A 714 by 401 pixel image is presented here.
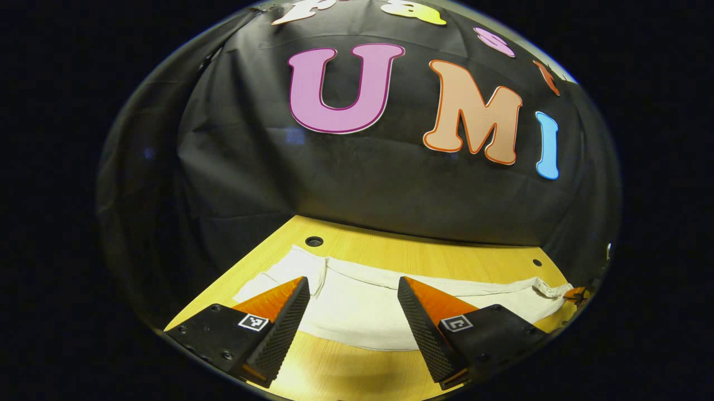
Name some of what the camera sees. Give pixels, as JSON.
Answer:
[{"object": "yellow wooden table", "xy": [446, 259]}]

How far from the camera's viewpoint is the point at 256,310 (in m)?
0.074

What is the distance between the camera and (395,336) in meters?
0.193
